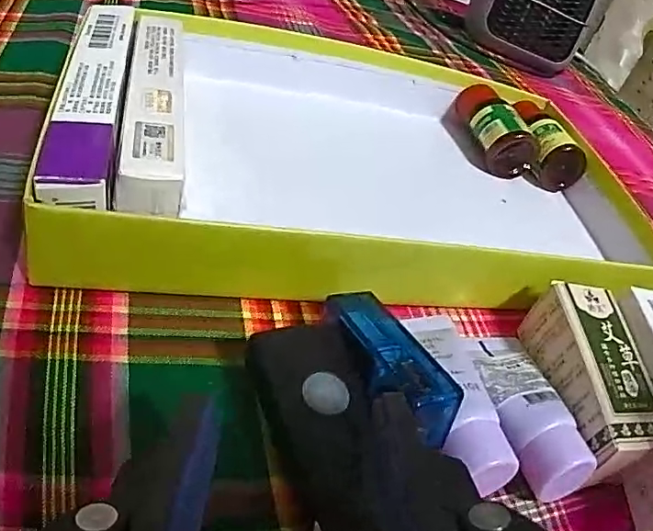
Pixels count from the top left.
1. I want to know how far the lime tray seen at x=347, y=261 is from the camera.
It's about 18.5 cm away.
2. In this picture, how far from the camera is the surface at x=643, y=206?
The surface at x=643, y=206 sits about 36.2 cm away.
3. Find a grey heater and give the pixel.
x=540, y=4
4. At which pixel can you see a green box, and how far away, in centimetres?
x=609, y=380, 17.1 cm
